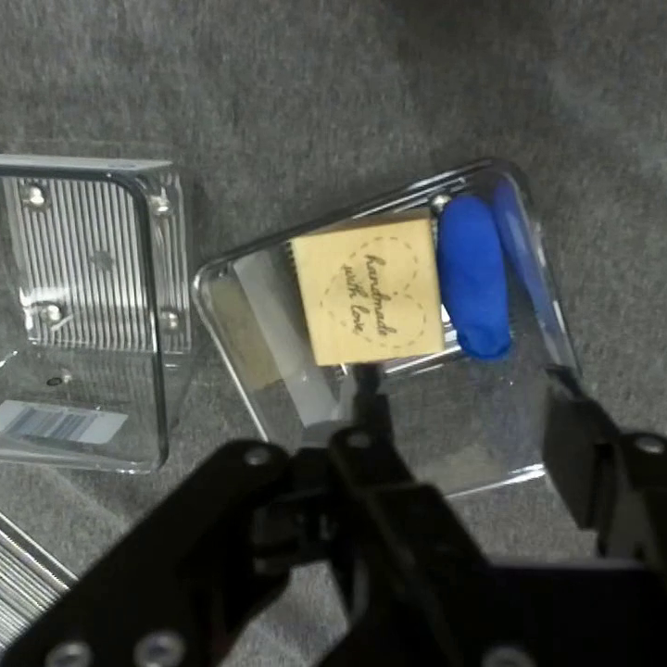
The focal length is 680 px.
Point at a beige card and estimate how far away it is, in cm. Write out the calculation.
Location: (364, 262)
Endpoints: (359, 220), (380, 359)
Size in the image = √((380 − 359)² + (359 − 220)²) = 141 px
Physical size ≈ 5.4 cm
Depth = focal length × physical size ÷ size in the image = 680 × 5.4 ÷ 141 = 26.0 cm
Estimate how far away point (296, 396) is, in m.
0.300
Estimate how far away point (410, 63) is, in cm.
24.1
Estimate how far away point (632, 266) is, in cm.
26.1
